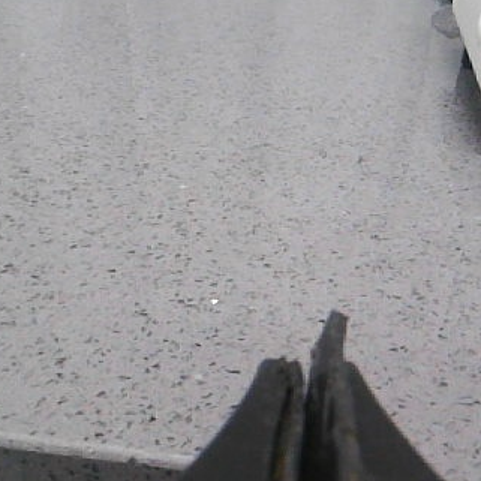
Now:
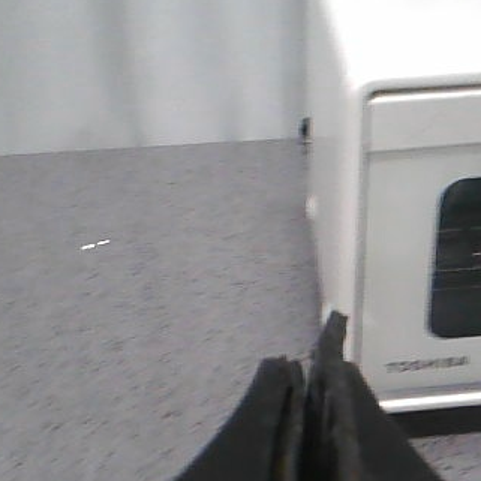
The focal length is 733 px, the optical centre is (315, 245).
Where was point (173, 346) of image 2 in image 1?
[301, 78]
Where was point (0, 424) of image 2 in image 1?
[132, 87]
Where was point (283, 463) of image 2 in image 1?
on the gripper
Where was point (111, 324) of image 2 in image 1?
[242, 57]
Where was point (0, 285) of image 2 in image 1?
[137, 21]
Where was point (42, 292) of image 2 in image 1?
[176, 32]
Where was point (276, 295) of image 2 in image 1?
[406, 70]
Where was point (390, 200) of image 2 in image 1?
out of view
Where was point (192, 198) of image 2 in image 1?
[325, 9]
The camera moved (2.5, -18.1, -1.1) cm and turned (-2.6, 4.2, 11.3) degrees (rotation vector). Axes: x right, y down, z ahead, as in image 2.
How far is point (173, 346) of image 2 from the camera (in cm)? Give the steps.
Match in image 1: (301, 78)
Lens distortion: small
Without the rotation = (301, 78) rotated by (2.6, -4.2, -11.3) degrees = (211, 53)
Disparity in y = 53 - 346 = -293 px
Pixels from centre = 53 - 245 = -192 px
Depth = (focal length * move down - pixels from centre * move ahead) / disparity = (733 * (-18.1) - (-192) * (-1.1)) / (-293) = (-13267.3 - 211.2) / (-293) = -13478.5 / (-293) = 46.0 cm
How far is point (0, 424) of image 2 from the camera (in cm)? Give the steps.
Match in image 1: (132, 87)
Lens distortion: small
Without the rotation = (132, 87) rotated by (2.6, -4.2, -11.3) degrees = (40, 94)
Disparity in y = 94 - 424 = -330 px
Pixels from centre = 94 - 245 = -151 px
Depth = (focal length * move down - pixels from centre * move ahead) / disparity = (733 * (-18.1) - (-151) * (-1.1)) / (-330) = (-13267.3 - 166.1) / (-330) = -13433.4 / (-330) = 40.7 cm
